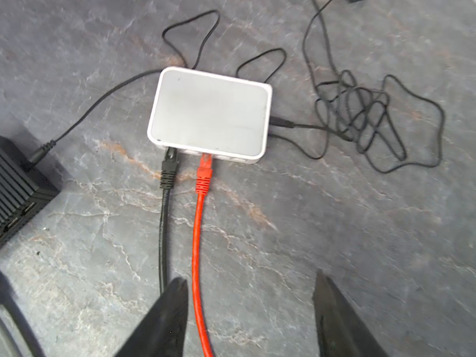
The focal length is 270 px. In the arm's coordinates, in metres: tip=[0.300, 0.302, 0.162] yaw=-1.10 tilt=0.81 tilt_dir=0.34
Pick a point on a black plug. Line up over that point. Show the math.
Black plug: pixel (168, 168)
Spot straight below the gripper: (225, 261)
Error right in the image ≈ -0.051 m
Error up in the image ≈ 0.071 m
Image right, in the arm's axes = (cos(yaw), sin(yaw)) = (cos(-1.10), sin(-1.10)) = (0.454, -0.891)
Image up, in the arm's axes = (-sin(yaw), cos(yaw)) = (0.891, 0.454)
Move = error right × image right + error up × image up = -0.051 × (0.454, -0.891) + 0.071 × (0.891, 0.454) = (0.040, 0.078) m
Target = tip + move = (0.300, 0.302) + (0.040, 0.078) = (0.340, 0.380) m
Length of the move = √(0.040² + 0.078²) = 0.088 m
Lined up before the move (within 0.02 m)? 0.088 ≥ 0.02, so no
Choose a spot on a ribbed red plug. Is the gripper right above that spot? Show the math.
Ribbed red plug: pixel (204, 168)
Spot straight below the gripper: (225, 261)
Error right in the image ≈ -0.021 m
Error up in the image ≈ 0.072 m
Image right, in the arm's axes = (cos(yaw), sin(yaw)) = (cos(-1.10), sin(-1.10)) = (0.454, -0.891)
Image up, in the arm's axes = (-sin(yaw), cos(yaw)) = (0.891, 0.454)
Move = error right × image right + error up × image up = -0.021 × (0.454, -0.891) + 0.072 × (0.891, 0.454) = (0.055, 0.051) m
Target = tip + move = (0.300, 0.302) + (0.055, 0.051) = (0.355, 0.353) m
Length of the move = √(0.055² + 0.051²) = 0.075 m
Lined up (within 0.02 m)? 0.075 ≥ 0.02, so no
